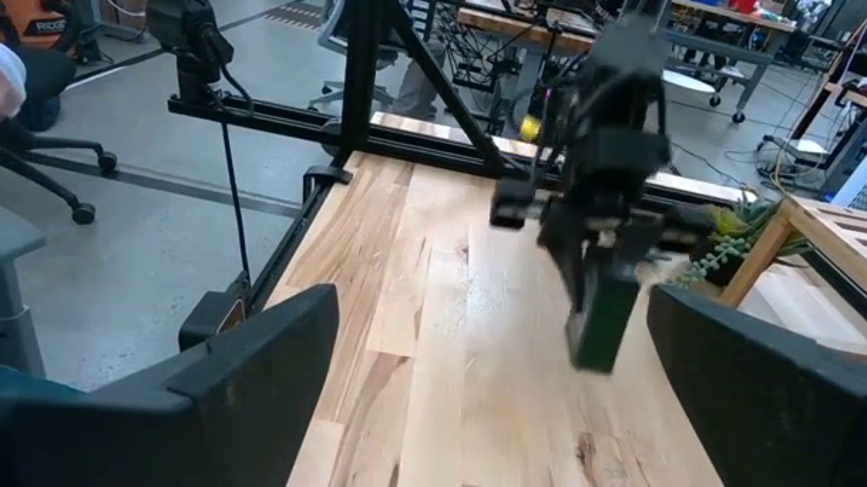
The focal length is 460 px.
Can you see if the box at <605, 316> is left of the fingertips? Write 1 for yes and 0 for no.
0

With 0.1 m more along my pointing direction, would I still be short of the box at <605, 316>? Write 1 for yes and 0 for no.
1

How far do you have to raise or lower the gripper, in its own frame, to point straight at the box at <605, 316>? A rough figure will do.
That's 0.11 m down, gripper frame.

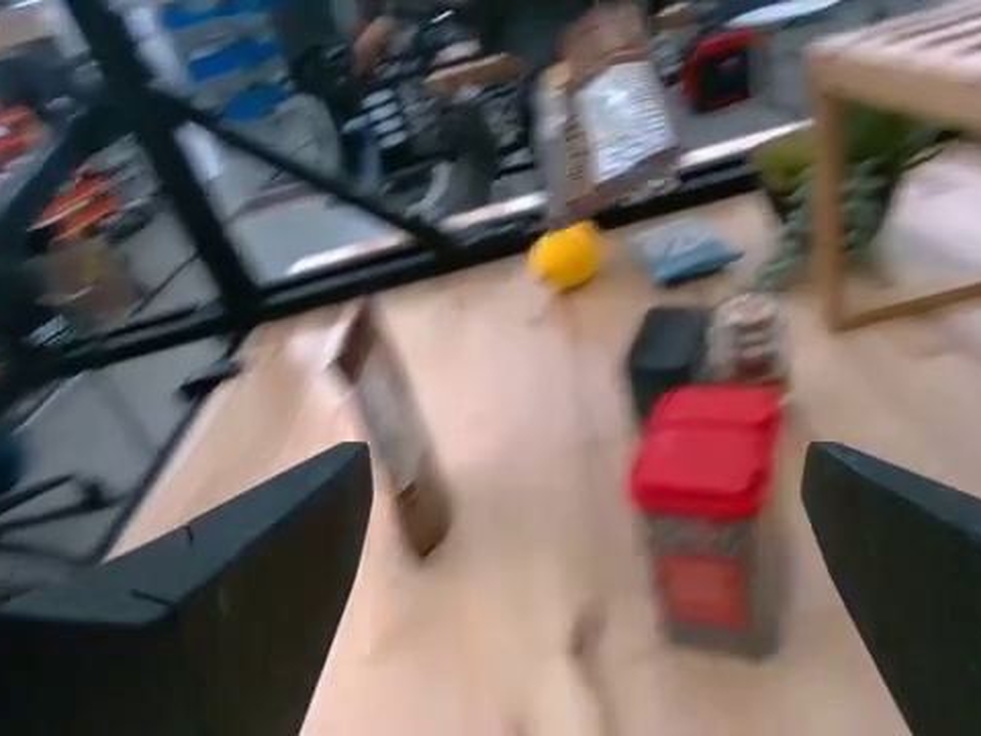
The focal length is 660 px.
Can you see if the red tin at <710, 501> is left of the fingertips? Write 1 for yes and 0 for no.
0

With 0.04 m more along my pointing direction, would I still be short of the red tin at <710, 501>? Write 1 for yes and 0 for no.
1

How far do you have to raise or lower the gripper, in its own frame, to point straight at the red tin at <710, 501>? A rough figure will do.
That's 0.06 m down, gripper frame.

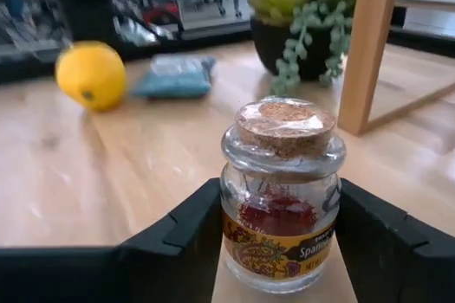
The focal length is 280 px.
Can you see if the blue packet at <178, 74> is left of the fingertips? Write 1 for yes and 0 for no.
1

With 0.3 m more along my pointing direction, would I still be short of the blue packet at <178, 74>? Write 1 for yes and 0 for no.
0

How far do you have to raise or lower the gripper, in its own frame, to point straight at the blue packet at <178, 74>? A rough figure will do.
That's 0.03 m up, gripper frame.

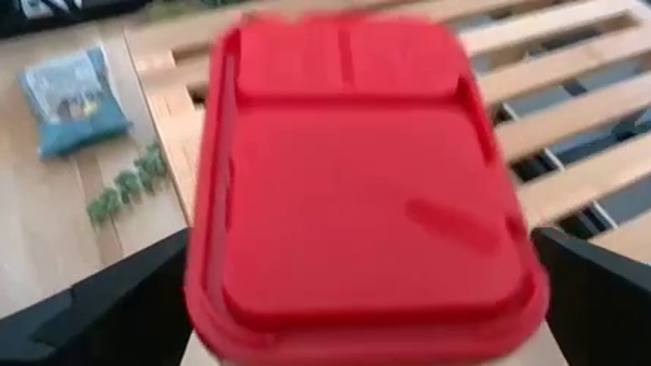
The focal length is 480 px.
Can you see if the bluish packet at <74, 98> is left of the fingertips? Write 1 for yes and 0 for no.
1

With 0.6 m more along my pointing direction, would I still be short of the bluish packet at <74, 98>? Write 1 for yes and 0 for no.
0

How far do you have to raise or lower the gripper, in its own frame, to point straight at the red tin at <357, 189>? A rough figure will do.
That's 0.03 m up, gripper frame.

